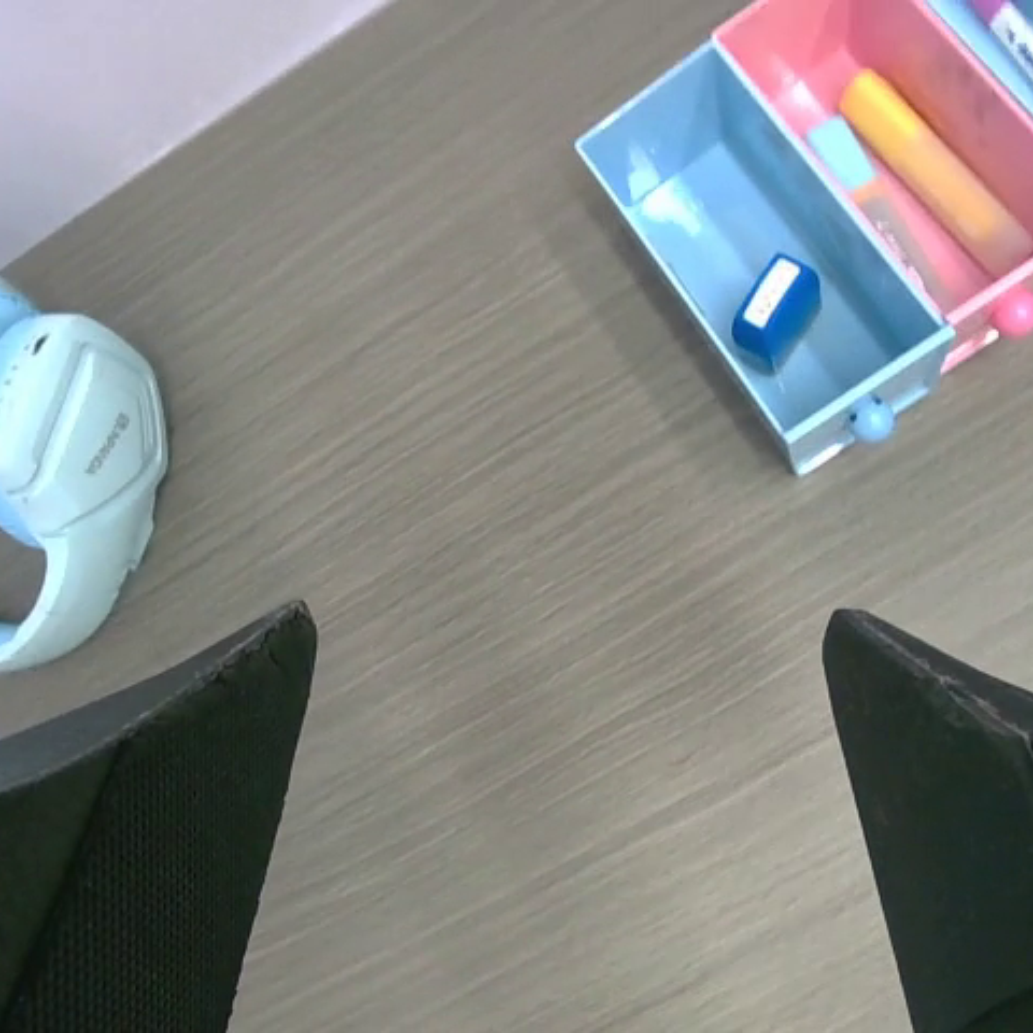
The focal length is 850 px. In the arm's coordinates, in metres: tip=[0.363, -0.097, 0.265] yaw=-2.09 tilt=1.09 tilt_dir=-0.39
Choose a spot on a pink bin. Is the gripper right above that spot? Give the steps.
Pink bin: pixel (799, 48)
Spot straight below the gripper: (716, 666)
Gap right in the picture ≈ 0.051 m
Gap up in the picture ≈ 0.288 m
Picture right, in the arm's axes = (cos(yaw), sin(yaw)) = (cos(-2.09), sin(-2.09)) = (-0.496, -0.868)
Picture up, in the arm's axes = (-sin(yaw), cos(yaw)) = (0.868, -0.496)
Move = gap right · picture right + gap up · picture up = 0.051 · (-0.496, -0.868) + 0.288 · (0.868, -0.496) = (0.225, -0.187) m
Goal = tip + move = (0.363, -0.097) + (0.225, -0.187) = (0.588, -0.284) m
Length of the move = √(0.225² + (-0.187)²) = 0.293 m
Lined up (within 0.02 m)? 0.293 ≥ 0.02, so no
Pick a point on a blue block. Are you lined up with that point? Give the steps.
Blue block: pixel (780, 306)
Spot straight below the gripper: (716, 666)
Gap right in the picture ≈ 0.036 m
Gap up in the picture ≈ 0.147 m
Picture right, in the arm's axes = (cos(yaw), sin(yaw)) = (cos(-2.09), sin(-2.09)) = (-0.496, -0.868)
Picture up, in the arm's axes = (-sin(yaw), cos(yaw)) = (0.868, -0.496)
Move = gap right · picture right + gap up · picture up = 0.036 · (-0.496, -0.868) + 0.147 · (0.868, -0.496) = (0.110, -0.104) m
Goal = tip + move = (0.363, -0.097) + (0.110, -0.104) = (0.473, -0.201) m
Length of the move = √(0.110² + (-0.104)²) = 0.151 m
Lined up (within 0.02 m)? 0.151 ≥ 0.02, so no
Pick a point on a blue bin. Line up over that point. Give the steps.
Blue bin: pixel (717, 192)
Spot straight below the gripper: (716, 666)
Gap right in the picture ≈ 0.009 m
Gap up in the picture ≈ 0.233 m
Picture right, in the arm's axes = (cos(yaw), sin(yaw)) = (cos(-2.09), sin(-2.09)) = (-0.496, -0.868)
Picture up, in the arm's axes = (-sin(yaw), cos(yaw)) = (0.868, -0.496)
Move = gap right · picture right + gap up · picture up = 0.009 · (-0.496, -0.868) + 0.233 · (0.868, -0.496) = (0.198, -0.123) m
Goal = tip + move = (0.363, -0.097) + (0.198, -0.123) = (0.561, -0.220) m
Length of the move = √(0.198² + (-0.123)²) = 0.233 m
Already lined up (within 0.02 m)? 0.233 ≥ 0.02, so no
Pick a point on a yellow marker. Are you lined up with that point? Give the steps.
Yellow marker: pixel (881, 117)
Spot straight below the gripper: (716, 666)
Gap right in the picture ≈ 0.086 m
Gap up in the picture ≈ 0.250 m
Picture right, in the arm's axes = (cos(yaw), sin(yaw)) = (cos(-2.09), sin(-2.09)) = (-0.496, -0.868)
Picture up, in the arm's axes = (-sin(yaw), cos(yaw)) = (0.868, -0.496)
Move = gap right · picture right + gap up · picture up = 0.086 · (-0.496, -0.868) + 0.250 · (0.868, -0.496) = (0.174, -0.199) m
Goal = tip + move = (0.363, -0.097) + (0.174, -0.199) = (0.537, -0.296) m
Length of the move = √(0.174² + (-0.199)²) = 0.264 m
Lined up (within 0.02 m)? 0.264 ≥ 0.02, so no
